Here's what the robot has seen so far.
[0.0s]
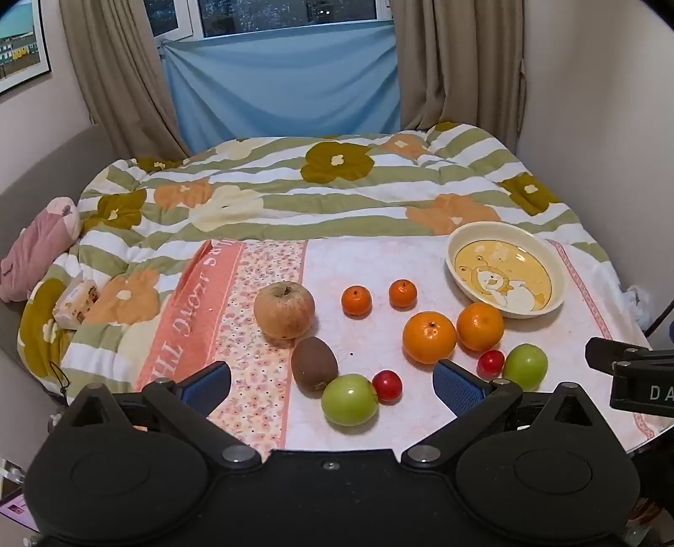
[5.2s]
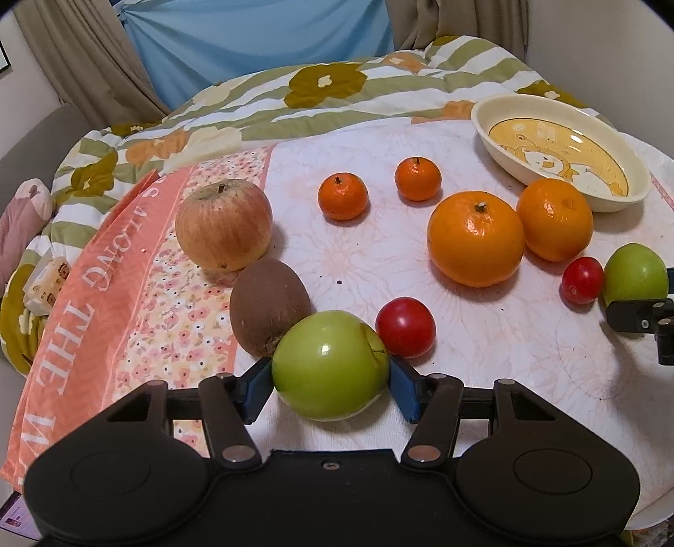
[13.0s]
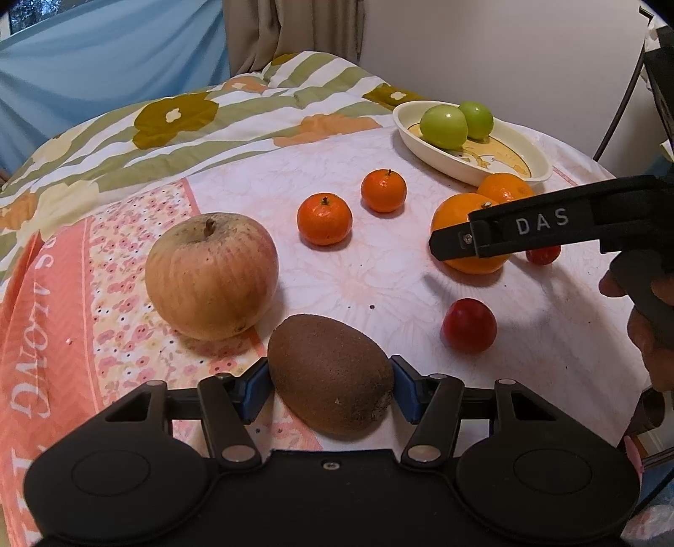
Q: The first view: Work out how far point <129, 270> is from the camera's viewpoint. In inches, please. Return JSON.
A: {"value_in": 32.1}
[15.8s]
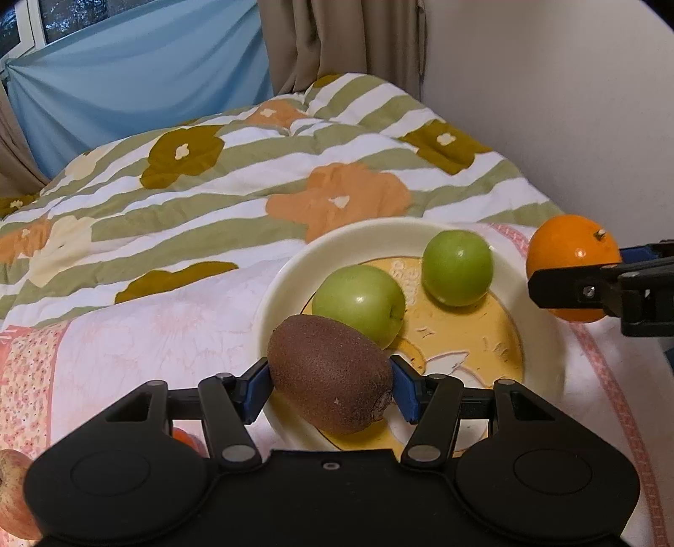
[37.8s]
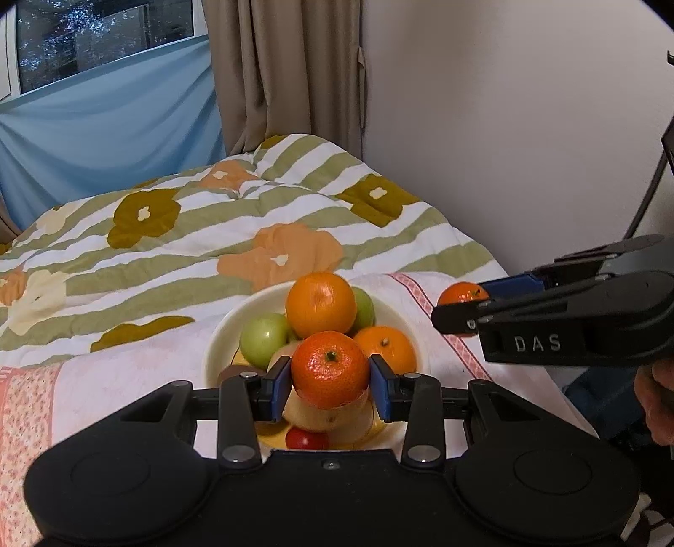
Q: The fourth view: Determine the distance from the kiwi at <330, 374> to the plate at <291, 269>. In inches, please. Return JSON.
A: {"value_in": 4.1}
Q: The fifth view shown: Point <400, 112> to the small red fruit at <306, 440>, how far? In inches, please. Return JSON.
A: {"value_in": 46.7}
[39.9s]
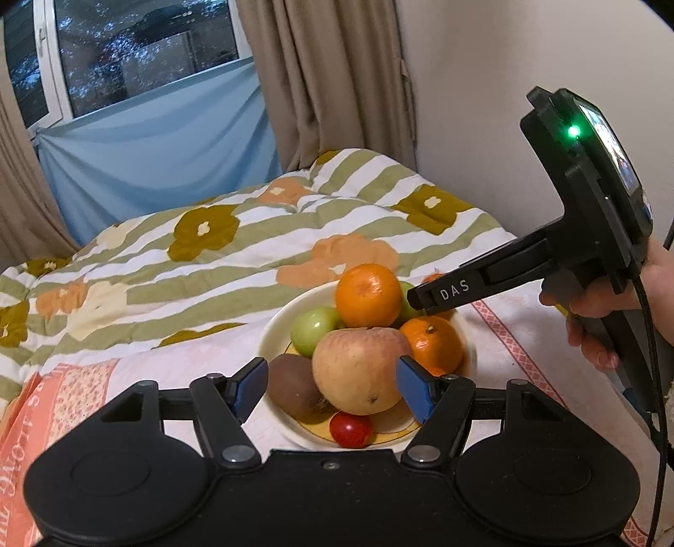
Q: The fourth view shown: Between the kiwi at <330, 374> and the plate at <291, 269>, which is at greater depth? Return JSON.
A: {"value": "plate"}
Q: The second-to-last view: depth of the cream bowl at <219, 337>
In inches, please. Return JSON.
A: {"value_in": 10.9}
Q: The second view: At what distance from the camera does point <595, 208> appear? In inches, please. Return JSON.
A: {"value_in": 7.0}
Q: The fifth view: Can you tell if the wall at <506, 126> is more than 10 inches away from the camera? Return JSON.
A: {"value": true}
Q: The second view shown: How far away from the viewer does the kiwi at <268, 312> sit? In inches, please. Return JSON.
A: {"value_in": 6.5}
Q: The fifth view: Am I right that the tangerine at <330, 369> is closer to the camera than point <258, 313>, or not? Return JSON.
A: {"value": true}
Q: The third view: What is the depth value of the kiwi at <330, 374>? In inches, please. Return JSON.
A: {"value_in": 4.8}
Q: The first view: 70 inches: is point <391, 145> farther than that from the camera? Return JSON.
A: {"value": false}
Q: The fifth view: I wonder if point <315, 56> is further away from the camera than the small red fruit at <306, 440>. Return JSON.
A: {"value": true}
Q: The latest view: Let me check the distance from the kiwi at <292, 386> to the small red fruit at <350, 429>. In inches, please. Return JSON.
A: {"value_in": 2.3}
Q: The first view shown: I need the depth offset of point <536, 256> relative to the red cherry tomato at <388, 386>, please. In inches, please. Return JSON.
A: {"value_in": 4.8}
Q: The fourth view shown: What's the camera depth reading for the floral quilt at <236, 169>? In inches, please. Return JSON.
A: {"value_in": 25.1}
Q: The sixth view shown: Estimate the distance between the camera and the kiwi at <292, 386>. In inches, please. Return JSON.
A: {"value_in": 9.4}
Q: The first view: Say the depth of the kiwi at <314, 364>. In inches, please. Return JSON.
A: {"value_in": 12.6}
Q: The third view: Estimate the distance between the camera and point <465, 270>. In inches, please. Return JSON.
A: {"value_in": 7.8}
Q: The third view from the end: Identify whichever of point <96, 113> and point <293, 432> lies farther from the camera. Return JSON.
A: {"value": "point <96, 113>"}
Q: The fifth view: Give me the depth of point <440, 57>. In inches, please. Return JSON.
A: {"value_in": 29.5}
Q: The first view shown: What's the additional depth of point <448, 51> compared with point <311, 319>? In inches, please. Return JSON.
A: {"value_in": 22.1}
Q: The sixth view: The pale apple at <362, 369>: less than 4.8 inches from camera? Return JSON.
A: {"value": false}
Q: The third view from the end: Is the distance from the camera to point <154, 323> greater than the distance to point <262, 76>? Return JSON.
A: {"value": false}
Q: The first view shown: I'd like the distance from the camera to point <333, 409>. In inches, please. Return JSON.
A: {"value_in": 11.0}
